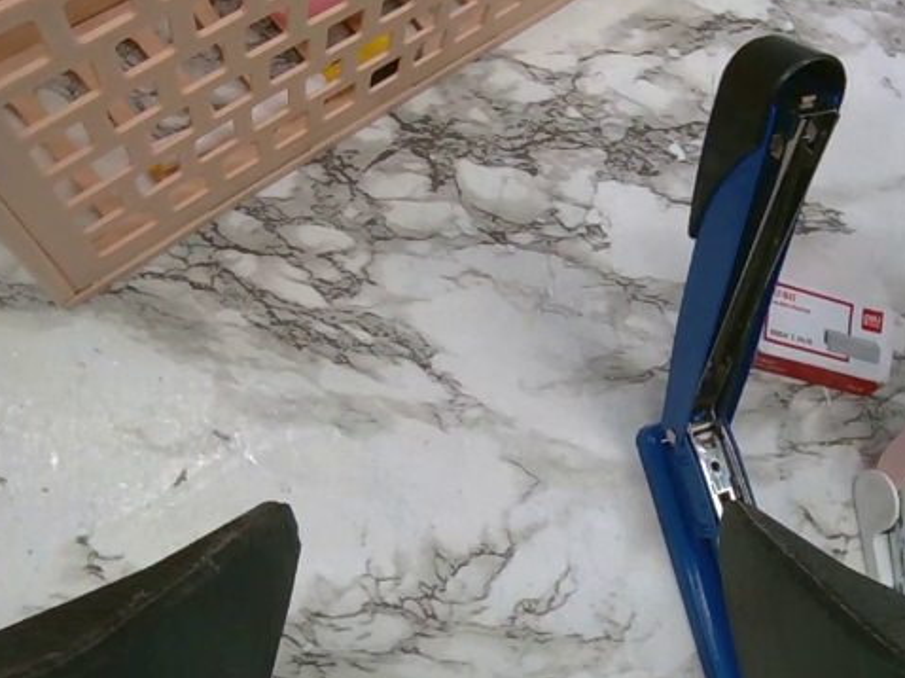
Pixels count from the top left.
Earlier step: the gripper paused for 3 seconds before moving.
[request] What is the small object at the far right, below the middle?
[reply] It is a white spoon, partly cut off by the edge of the picture.
[request] What is the projected distance from the fingertips to the stapler near x=733, y=315 along the approach direction in centimeters? No need to be exact.
[reply] 11 cm in the pointing direction.
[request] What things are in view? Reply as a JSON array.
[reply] ["stapler", "plastic basket", "small red and white box", "spoon", "marbled tabletop", "gripper fingers"]
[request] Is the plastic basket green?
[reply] No, the basket is a peach-beige color.
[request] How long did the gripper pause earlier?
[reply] 3 seconds
[request] In this wrist-cam shot, is the stapler near x=733, y=315 on the left or the right side of the fingers?
[reply] Right, I think.
